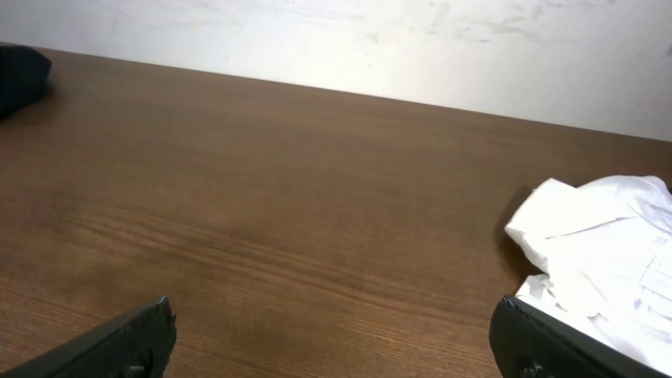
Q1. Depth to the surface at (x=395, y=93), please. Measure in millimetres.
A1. Around 621 millimetres.

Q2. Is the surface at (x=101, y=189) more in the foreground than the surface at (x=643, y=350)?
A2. No.

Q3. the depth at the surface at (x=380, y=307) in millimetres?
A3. I'd say 277 millimetres.

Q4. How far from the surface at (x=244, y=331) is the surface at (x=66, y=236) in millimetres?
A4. About 203 millimetres apart.

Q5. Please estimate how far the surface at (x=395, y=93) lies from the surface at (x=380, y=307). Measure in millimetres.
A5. The distance is about 443 millimetres.

